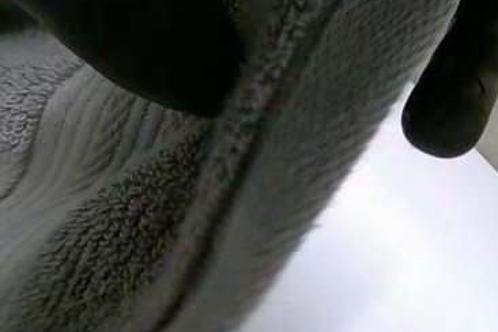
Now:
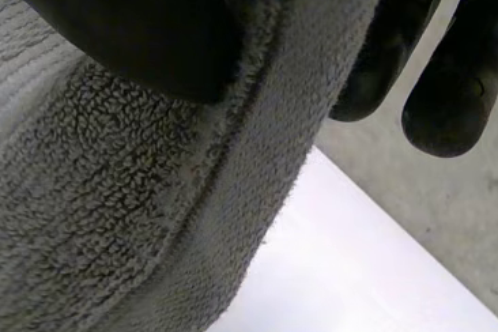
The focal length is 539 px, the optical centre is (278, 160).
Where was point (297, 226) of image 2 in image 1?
[451, 224]
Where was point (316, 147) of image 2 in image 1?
hidden
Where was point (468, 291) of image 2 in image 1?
out of view
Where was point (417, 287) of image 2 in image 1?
out of view
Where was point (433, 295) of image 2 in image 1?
out of view
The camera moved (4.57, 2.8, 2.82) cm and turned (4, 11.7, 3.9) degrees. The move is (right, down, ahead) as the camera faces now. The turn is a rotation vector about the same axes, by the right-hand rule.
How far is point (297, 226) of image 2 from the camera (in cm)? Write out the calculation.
Same point in image 1: (451, 224)
Lens distortion: small
Corrected for the turn = (451, 224) rotated by (-4, -11.7, -3.9) degrees = (342, 251)
Disparity in x = 342 - 297 = 45 px
Pixels from centre = 342 - 278 = 64 px
Depth = (focal length × move right - pixels from centre × move ahead) / disparity = (539 × 4.57 - 64 × 2.82) / 45 = (2463.23 - 180.48) / 45 = 2282.75 / 45 = 50.7 cm
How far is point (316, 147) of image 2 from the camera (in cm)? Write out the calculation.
Same point in image 1: hidden, so can't triangulate
Depth by eye ≈ 63.7 cm
